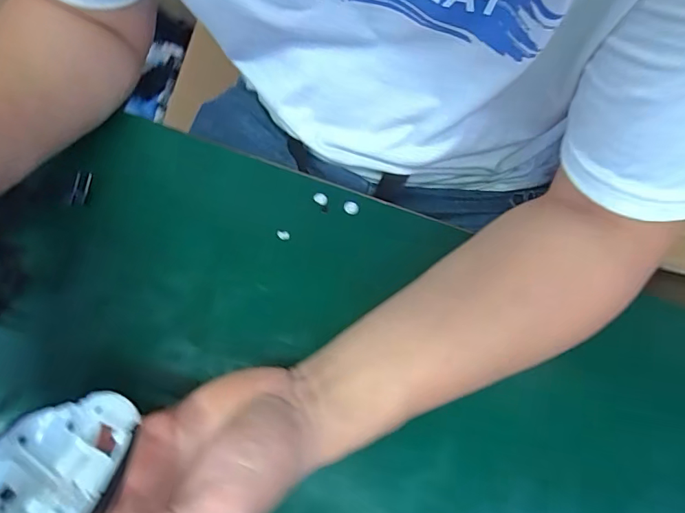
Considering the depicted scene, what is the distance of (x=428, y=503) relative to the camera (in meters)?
0.300

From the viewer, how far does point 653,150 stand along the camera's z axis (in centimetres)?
24.2

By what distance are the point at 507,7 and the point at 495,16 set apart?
0.035 ft

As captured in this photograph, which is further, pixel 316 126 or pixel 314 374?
pixel 316 126

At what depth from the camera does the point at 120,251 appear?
0.348 metres

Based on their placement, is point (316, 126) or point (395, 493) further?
point (316, 126)

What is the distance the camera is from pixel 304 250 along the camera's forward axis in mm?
359

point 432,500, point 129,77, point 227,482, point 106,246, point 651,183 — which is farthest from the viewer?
point 129,77

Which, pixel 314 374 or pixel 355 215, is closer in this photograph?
pixel 314 374

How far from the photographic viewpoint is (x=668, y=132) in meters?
0.234

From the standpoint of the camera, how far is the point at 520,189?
1.604ft

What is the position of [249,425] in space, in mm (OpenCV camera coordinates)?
(-48, 87, 244)

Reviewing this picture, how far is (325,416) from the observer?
0.265 m

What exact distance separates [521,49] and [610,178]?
91 mm

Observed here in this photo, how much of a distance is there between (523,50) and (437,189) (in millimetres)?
215

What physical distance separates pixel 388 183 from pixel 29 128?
0.918ft

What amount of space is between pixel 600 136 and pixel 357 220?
17.9 cm

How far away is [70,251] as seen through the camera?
0.350m

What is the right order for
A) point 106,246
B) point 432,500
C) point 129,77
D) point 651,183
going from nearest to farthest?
1. point 651,183
2. point 432,500
3. point 106,246
4. point 129,77

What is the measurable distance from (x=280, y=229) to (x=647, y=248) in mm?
253

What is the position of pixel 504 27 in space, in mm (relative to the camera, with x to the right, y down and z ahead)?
(94, -134, 263)

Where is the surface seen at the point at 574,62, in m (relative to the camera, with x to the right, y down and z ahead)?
(0.136, -0.114, 0.265)

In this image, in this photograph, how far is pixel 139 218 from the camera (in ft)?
1.191
